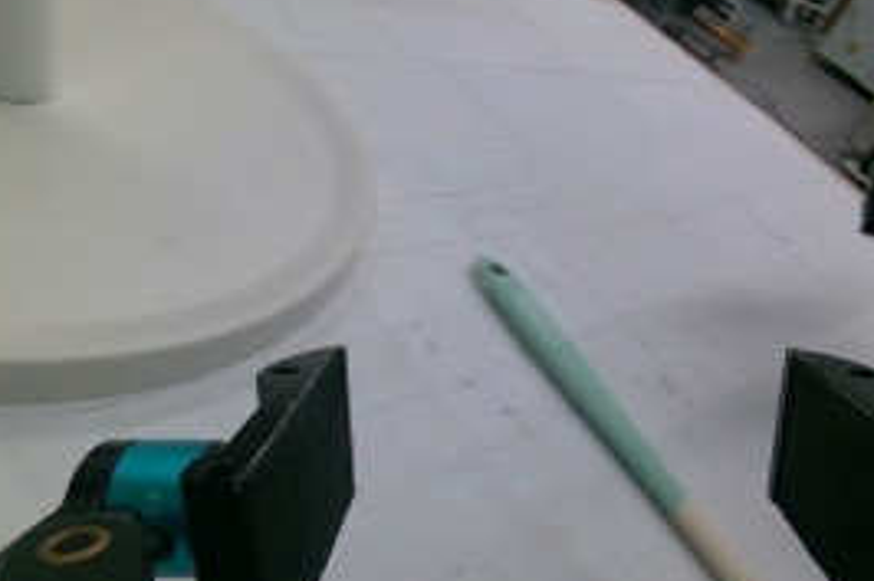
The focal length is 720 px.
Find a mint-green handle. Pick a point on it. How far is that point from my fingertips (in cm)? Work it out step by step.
Where the fingertips would meet: pixel (557, 414), depth ≈ 11.4 cm
Mint-green handle: pixel (514, 300), depth ≈ 24.2 cm
Ahead = object depth - fingertip depth = 24.2 - 11.4 = 12.8 cm
Right of the fingertips ≈ -0.4 cm
Down from the fingertips ≈ -3.0 cm
Distance = sqrt(ahead^2 + right^2 + down^2) = sqrt(12.8^2 + (-0.4)^2 + (-3.0)^2) = 13.2 cm
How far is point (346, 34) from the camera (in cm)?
34.1
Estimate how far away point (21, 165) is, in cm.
18.0
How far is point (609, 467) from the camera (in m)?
0.213
